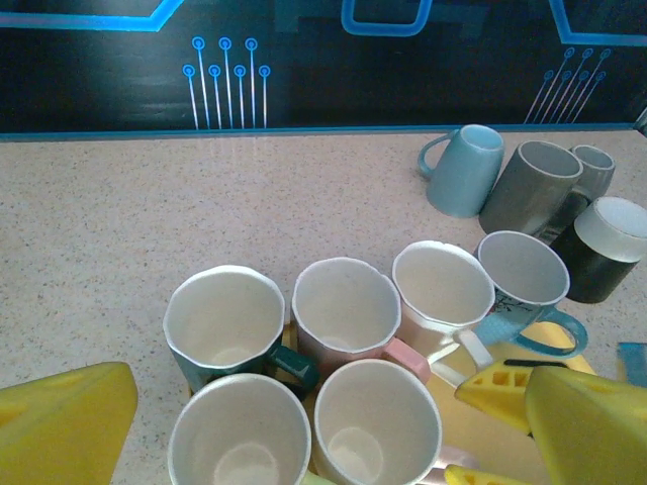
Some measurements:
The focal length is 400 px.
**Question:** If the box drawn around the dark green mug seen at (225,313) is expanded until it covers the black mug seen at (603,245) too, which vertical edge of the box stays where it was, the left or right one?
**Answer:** left

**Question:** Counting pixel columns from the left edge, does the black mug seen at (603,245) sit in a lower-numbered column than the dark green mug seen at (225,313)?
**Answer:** no

